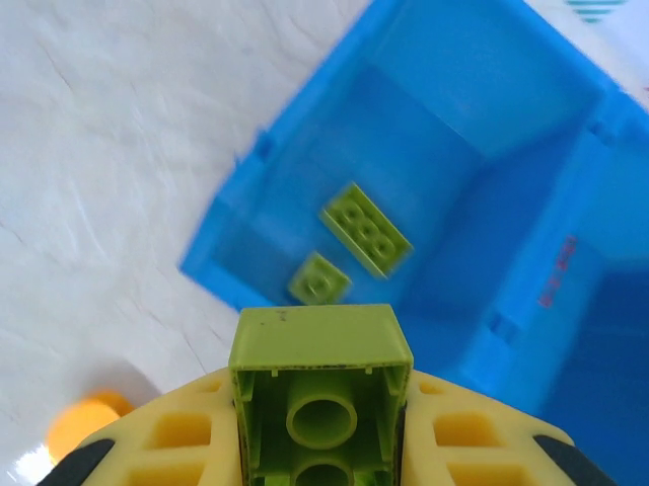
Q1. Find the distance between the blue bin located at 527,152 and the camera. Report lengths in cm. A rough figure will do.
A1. 28 centimetres

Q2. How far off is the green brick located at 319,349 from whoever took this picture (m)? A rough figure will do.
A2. 0.07 metres

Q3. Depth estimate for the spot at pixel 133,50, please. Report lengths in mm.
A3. 283 millimetres

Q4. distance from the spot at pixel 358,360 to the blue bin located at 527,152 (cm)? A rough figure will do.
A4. 27 centimetres

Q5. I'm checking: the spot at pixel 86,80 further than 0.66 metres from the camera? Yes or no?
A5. no

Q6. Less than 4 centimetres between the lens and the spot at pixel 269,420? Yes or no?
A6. no

